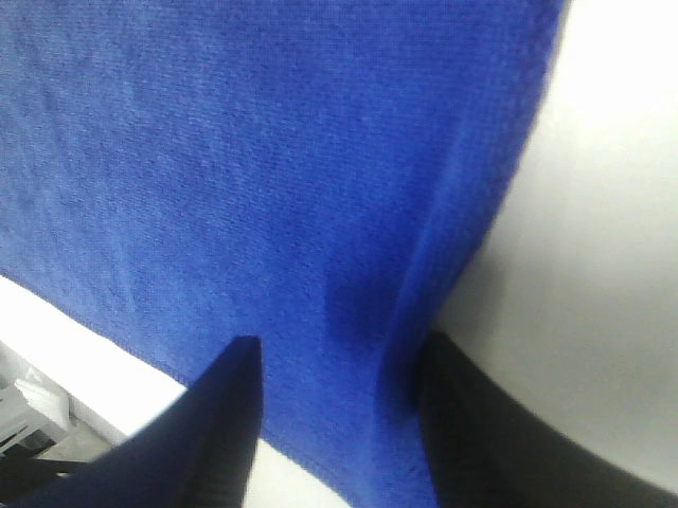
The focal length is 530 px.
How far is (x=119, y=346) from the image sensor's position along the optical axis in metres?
0.191

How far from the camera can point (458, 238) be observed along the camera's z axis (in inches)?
3.67

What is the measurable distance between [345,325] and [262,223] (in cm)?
2.9

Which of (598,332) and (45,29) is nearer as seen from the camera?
(598,332)

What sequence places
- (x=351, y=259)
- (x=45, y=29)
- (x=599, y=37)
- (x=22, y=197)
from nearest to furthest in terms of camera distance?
(x=599, y=37) → (x=351, y=259) → (x=45, y=29) → (x=22, y=197)

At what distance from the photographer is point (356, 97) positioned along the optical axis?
9.1 centimetres

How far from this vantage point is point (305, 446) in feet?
0.483

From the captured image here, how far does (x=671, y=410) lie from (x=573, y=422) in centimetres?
1.8

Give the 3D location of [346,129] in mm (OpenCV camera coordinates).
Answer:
(1, -19, 94)

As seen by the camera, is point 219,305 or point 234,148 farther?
point 219,305

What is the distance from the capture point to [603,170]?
0.267 feet

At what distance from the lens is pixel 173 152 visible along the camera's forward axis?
0.404 feet

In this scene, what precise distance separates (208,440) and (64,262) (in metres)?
0.134

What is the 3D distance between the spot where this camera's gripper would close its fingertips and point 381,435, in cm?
2.0

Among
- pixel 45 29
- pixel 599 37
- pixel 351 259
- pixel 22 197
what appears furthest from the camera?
pixel 22 197

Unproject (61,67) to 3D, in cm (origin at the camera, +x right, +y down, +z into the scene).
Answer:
(-6.9, -4.2, 13.3)

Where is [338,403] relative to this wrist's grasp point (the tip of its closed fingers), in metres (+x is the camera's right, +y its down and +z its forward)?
(0.000, 0.010, 0.010)

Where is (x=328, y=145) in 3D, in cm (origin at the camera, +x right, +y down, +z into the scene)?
(-0.2, -1.7, 9.8)

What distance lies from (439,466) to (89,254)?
12.6 centimetres

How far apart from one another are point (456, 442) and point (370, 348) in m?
0.028

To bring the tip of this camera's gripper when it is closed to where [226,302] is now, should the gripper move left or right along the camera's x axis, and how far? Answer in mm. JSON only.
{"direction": "left", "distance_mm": 30}

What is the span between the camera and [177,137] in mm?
120

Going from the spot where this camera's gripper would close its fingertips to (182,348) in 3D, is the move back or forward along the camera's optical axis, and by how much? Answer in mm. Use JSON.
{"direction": "forward", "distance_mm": 43}

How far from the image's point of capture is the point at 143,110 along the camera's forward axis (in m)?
0.122

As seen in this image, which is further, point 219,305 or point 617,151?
point 219,305

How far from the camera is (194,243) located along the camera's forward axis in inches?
5.27

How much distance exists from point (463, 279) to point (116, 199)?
9.8 cm
